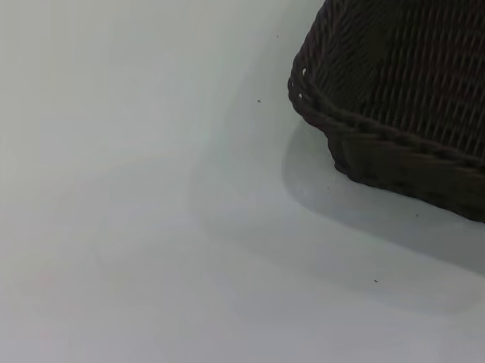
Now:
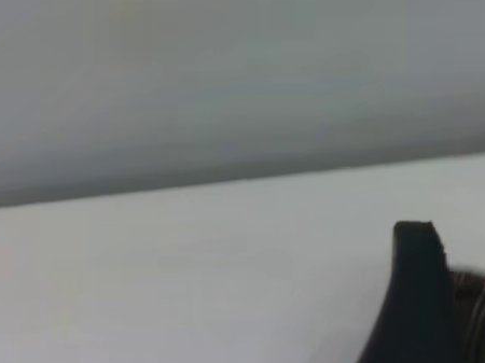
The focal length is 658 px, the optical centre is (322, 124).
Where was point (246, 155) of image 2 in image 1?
out of view
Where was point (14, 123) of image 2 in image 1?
out of view
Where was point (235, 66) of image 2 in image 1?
out of view
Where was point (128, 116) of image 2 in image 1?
out of view
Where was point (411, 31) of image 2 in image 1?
out of view
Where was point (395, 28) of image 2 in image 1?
out of view
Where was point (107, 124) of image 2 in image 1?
out of view
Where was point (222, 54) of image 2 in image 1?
out of view
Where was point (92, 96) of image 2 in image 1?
out of view
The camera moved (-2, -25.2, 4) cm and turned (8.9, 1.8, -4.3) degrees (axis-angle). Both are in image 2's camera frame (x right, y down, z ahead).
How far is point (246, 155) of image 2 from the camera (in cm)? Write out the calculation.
Match in image 1: out of view, so can't triangulate
Depth ~ 72.1 cm
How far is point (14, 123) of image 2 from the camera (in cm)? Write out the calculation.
Match in image 1: out of view, so can't triangulate
Depth ~ 61.4 cm
